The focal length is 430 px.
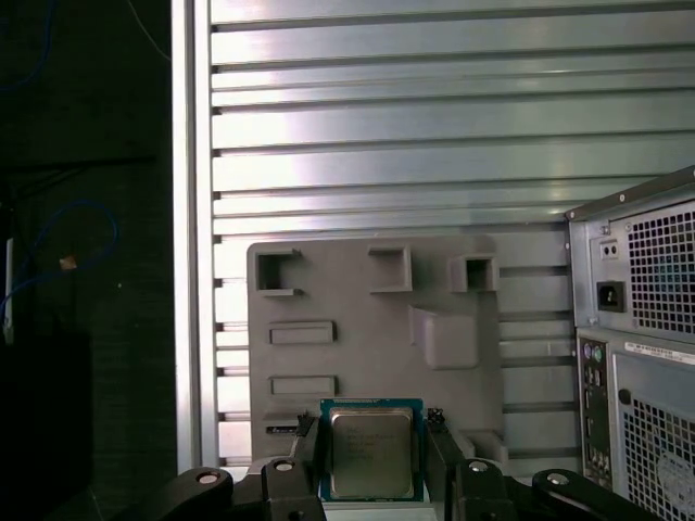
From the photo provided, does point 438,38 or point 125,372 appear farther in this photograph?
point 125,372

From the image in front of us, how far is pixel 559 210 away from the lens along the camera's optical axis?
0.382m

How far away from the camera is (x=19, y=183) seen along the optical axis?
123.9cm

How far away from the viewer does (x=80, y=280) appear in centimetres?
125.3

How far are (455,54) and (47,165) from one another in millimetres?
1119

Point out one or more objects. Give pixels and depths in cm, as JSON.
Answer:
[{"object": "cpu", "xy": [371, 461], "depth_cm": 14.8}, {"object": "grey fixture plate", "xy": [370, 314], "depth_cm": 37.6}]

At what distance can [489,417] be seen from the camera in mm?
369

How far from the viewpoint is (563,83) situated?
1.271 ft

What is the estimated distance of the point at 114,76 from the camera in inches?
50.35

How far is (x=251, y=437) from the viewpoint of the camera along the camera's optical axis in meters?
0.377

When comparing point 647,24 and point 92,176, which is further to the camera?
point 92,176

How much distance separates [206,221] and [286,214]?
0.073 meters

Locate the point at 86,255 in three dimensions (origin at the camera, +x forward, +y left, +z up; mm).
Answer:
(1256, 772, 30)

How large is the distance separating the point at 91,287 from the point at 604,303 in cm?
132.0

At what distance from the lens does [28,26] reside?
1300 mm

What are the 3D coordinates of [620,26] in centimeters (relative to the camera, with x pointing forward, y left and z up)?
(38.8, -24.9, 21.9)

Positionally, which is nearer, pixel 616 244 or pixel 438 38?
pixel 616 244

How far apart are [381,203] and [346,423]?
0.265 meters
